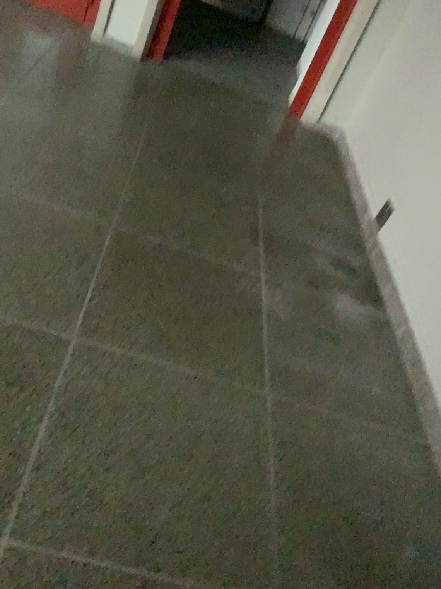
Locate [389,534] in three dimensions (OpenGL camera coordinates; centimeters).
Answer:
(49, -70, -183)

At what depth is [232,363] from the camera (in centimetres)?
214

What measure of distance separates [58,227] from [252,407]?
3.33 feet

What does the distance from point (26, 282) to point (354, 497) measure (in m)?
1.25

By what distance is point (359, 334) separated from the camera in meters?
2.55

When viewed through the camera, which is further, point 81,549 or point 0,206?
point 0,206

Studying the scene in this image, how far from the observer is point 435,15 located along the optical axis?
337 cm

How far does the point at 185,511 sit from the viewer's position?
164cm

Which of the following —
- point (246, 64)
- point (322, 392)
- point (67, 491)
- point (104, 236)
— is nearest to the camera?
point (67, 491)

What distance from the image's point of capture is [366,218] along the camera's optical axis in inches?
134

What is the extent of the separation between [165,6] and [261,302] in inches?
98.6

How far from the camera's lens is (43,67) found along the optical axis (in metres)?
3.40

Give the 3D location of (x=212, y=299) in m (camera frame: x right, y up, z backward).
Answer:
(-0.03, -0.02, -2.36)

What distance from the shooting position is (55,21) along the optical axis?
3991 millimetres

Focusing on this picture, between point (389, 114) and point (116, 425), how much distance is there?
2.69 meters

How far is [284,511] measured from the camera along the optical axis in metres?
1.75

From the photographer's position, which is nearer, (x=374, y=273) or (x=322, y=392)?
(x=322, y=392)

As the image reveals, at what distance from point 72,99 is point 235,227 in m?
1.18

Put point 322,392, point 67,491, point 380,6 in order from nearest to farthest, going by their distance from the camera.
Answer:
point 67,491 < point 322,392 < point 380,6

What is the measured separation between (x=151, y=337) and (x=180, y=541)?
71cm

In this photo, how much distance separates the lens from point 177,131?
3.41m

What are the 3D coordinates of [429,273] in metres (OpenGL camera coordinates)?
(0.90, 0.09, -2.63)

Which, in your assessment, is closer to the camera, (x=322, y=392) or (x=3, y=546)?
(x=3, y=546)
